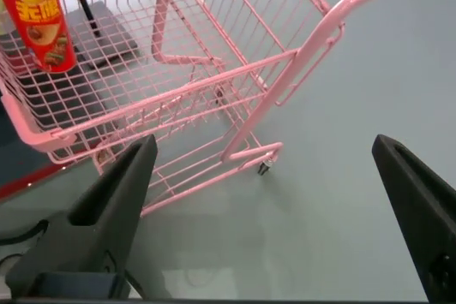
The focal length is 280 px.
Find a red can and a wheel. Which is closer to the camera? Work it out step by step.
Red can: pixel (45, 34), depth ≈ 42.2 cm
Wheel: pixel (263, 168), depth ≈ 107.6 cm
Compare the depths: 42.2 < 107.6
Closer: red can
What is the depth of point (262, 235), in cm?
103.2
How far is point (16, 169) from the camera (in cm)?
88.0
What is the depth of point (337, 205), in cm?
112.4
